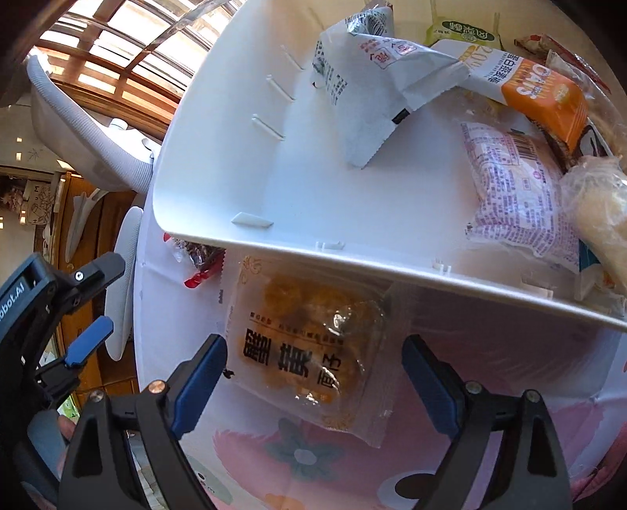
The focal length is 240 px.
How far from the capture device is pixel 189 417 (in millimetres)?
64

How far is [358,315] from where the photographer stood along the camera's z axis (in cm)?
10.9

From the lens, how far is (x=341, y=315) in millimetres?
110

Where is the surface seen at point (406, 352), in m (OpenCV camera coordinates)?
(0.043, 0.038, 0.101)

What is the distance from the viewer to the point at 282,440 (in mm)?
169

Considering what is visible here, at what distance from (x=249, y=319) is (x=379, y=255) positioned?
81mm

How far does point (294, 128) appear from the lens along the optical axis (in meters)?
0.16

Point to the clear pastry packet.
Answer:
[310, 345]

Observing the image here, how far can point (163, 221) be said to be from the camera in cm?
8.8

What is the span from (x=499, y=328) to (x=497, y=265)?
39 mm

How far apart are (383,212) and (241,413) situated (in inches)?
8.02

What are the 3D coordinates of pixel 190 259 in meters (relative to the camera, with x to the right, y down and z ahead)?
(-0.107, -0.009, 0.188)

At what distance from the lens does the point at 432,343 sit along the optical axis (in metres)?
0.13

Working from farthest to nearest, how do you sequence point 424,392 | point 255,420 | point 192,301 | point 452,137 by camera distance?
point 192,301, point 255,420, point 452,137, point 424,392

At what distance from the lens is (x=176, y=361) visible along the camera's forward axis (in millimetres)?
217

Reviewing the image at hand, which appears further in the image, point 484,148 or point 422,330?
point 422,330

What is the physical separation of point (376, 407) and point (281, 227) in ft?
0.42

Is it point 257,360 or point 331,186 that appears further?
point 331,186
